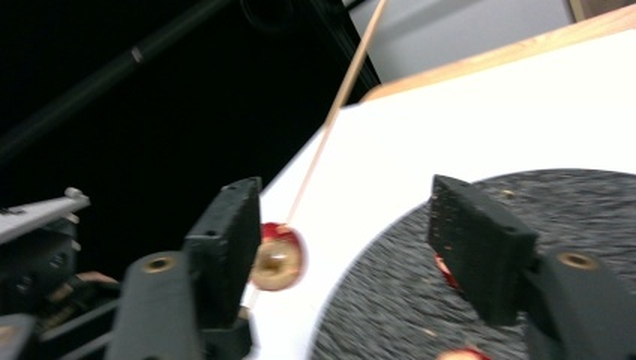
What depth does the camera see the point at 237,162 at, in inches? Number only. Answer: 53.3
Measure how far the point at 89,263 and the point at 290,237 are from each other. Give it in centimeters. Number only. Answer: 125.2
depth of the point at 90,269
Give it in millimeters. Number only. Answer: 1099
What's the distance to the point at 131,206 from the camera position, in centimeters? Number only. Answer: 115.4
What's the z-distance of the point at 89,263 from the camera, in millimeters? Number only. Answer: 1097
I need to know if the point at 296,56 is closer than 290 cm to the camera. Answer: Yes
